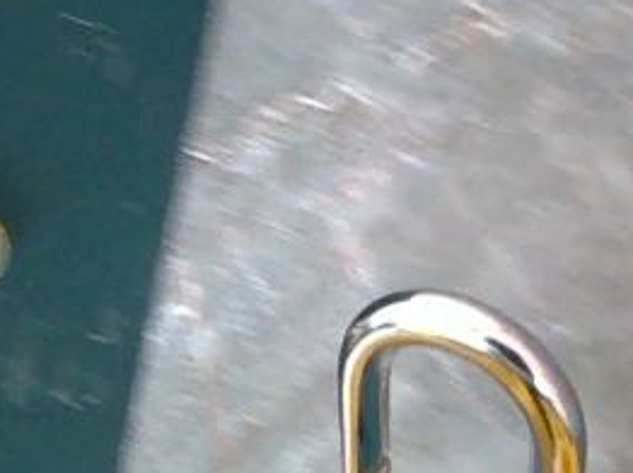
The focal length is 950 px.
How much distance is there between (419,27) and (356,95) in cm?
1.4

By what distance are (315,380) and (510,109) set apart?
0.052 m

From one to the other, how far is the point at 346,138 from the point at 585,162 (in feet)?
0.126

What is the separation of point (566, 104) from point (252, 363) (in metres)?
0.069

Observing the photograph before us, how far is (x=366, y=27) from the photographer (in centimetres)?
12.9

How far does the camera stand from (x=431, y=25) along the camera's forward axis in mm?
121

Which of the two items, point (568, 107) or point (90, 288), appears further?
point (90, 288)

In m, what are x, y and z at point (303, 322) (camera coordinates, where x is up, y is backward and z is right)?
(-0.013, -0.142, -0.002)

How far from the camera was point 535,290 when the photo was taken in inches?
4.37

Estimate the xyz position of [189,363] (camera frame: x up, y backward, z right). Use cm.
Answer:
(-2.1, -16.3, -2.1)

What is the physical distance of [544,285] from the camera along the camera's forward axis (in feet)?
0.361

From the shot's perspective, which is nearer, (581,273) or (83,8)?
(581,273)

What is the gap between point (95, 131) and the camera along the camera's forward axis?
0.481 feet

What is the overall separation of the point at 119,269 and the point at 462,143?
0.067 meters

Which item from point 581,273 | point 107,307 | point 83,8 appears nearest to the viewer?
point 581,273

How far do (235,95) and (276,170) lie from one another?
15mm

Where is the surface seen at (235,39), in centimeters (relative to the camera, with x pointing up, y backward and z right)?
(3.0, -14.9, -1.2)

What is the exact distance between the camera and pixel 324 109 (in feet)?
0.445

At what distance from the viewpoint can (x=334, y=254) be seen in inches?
5.36

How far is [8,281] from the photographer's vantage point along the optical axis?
14.6 cm

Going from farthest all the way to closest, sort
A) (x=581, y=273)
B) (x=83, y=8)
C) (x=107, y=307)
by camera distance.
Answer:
(x=107, y=307) → (x=83, y=8) → (x=581, y=273)

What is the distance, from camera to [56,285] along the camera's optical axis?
6.00 inches
